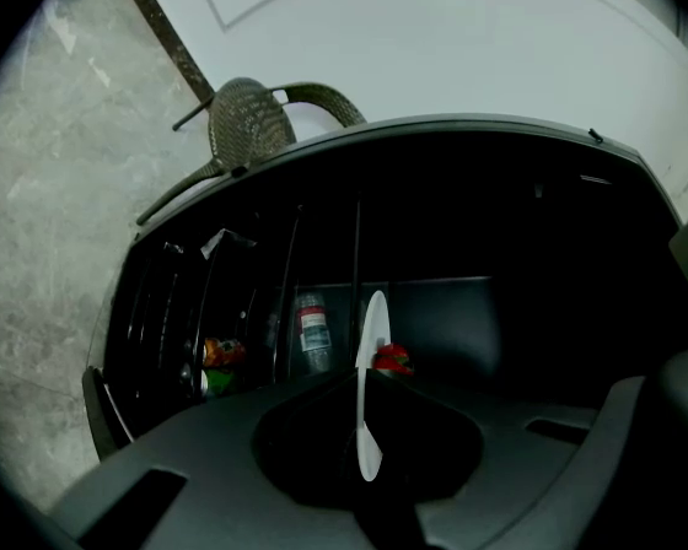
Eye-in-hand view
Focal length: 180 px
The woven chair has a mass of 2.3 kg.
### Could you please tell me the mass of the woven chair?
It is 2.3 kg.

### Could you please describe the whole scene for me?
The view looks down past dark gripper parts into a large black container with narrow dividers on its left side. Inside are a clear bottle with a red and white label, a red item, and some orange and green items, while a thin white object appears near the gripper in the centre. Beyond the container are a woven chair, a pale surface and a grey floor.

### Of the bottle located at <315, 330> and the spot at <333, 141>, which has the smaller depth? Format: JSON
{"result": "spot at <333, 141>"}

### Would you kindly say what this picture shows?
It shows a dark, divided container holding a few colourful items, seen from above, with a woven chair behind it.

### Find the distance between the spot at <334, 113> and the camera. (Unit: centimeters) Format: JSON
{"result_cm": 56.1}

